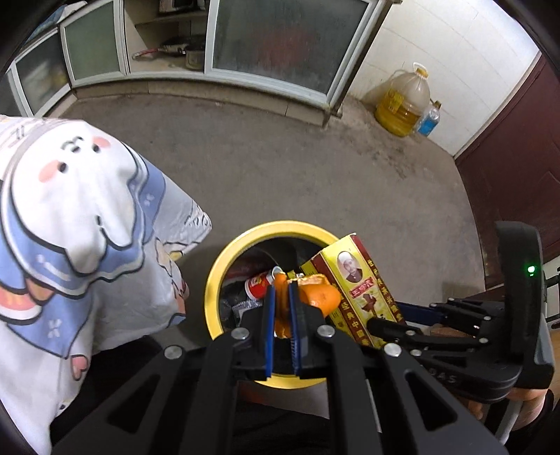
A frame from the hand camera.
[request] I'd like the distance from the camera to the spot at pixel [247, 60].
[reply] Approximately 0.682 m.
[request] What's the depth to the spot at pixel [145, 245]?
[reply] Approximately 0.177 m.
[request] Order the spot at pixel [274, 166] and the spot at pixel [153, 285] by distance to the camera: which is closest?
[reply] The spot at pixel [153, 285].
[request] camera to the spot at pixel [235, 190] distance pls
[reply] Approximately 0.693 m.
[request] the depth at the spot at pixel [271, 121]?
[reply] Approximately 0.877 m.
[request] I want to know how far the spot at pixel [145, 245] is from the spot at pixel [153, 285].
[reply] Approximately 0.039 m.
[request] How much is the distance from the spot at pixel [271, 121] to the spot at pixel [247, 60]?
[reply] Approximately 0.319 m.
